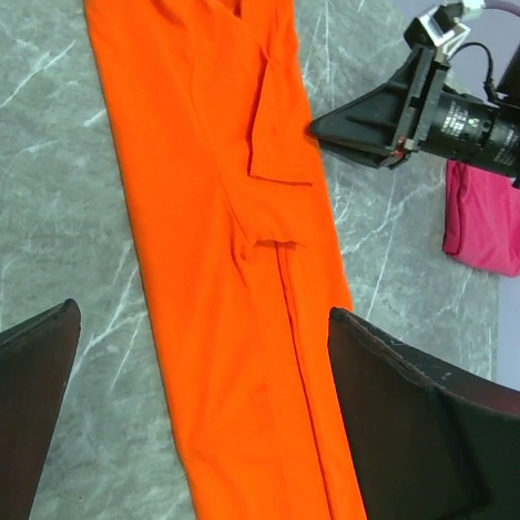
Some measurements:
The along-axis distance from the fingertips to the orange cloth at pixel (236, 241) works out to 16 cm.
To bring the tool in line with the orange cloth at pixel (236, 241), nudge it right.
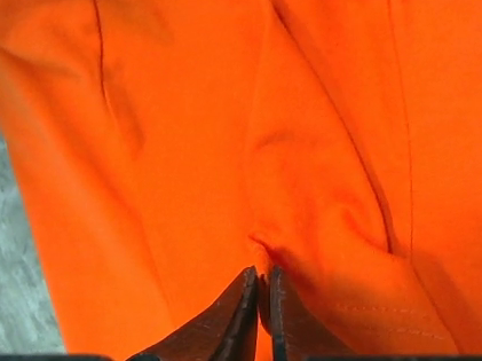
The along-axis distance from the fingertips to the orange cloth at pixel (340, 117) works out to 4 cm.
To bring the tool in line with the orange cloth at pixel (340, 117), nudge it right.
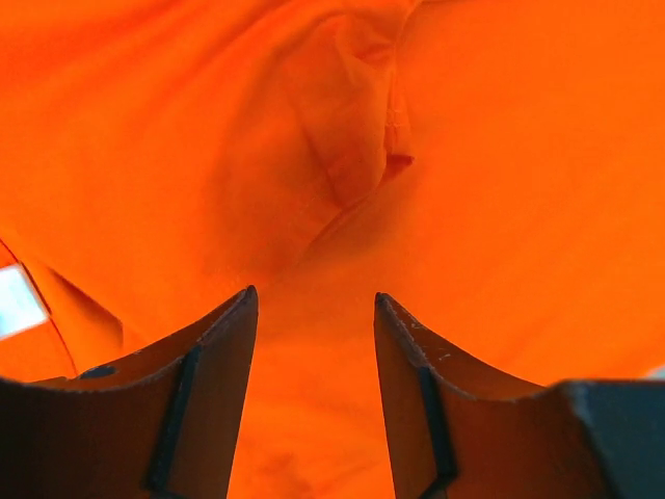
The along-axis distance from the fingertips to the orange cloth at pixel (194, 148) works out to 5 cm.
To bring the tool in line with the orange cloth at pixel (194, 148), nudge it left.
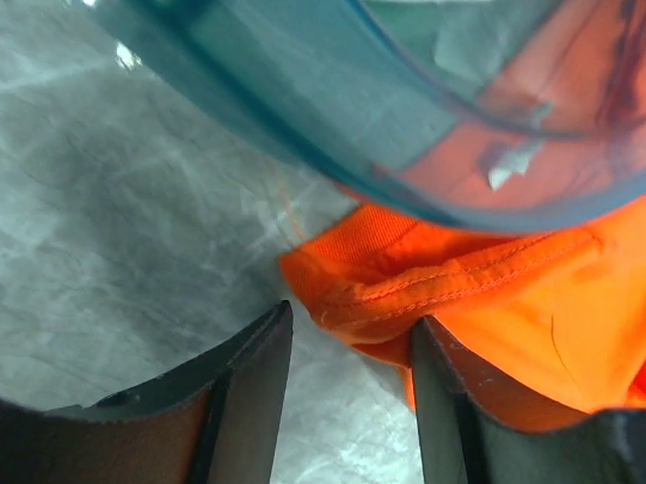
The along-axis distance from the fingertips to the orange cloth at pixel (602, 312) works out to 6 cm.
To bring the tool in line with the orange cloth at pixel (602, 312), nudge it right.
